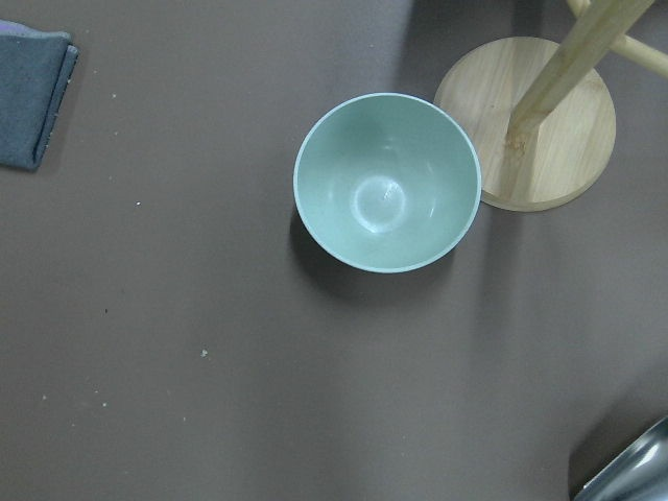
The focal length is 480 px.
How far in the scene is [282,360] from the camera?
0.385 m

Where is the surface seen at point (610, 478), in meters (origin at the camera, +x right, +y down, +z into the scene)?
(0.195, 0.164, 0.342)

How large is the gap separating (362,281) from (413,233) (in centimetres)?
5.7

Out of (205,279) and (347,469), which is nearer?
(347,469)

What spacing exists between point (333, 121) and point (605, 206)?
0.234 m

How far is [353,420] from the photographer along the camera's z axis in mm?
376

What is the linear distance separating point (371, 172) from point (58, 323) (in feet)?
0.937

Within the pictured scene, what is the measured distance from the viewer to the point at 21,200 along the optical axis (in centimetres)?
41.6

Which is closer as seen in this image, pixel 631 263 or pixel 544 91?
pixel 544 91

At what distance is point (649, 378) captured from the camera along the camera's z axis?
37.3 cm

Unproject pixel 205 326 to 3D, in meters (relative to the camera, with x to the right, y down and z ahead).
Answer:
(-0.106, 0.063, 0.392)

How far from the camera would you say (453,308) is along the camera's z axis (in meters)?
0.387

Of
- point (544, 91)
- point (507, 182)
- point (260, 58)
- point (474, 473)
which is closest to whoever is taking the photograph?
point (544, 91)

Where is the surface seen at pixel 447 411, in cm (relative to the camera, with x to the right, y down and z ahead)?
(8.7, 12.6, 37.5)

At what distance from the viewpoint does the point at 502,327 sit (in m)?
0.383

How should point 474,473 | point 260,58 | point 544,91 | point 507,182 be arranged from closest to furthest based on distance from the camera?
point 544,91 < point 474,473 < point 507,182 < point 260,58

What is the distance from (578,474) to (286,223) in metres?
0.298

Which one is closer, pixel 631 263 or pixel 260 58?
pixel 631 263

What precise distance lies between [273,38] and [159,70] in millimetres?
107

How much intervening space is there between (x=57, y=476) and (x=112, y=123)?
0.294 metres

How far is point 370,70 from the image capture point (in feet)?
1.390

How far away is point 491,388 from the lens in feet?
1.234

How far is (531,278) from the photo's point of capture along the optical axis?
0.389 meters
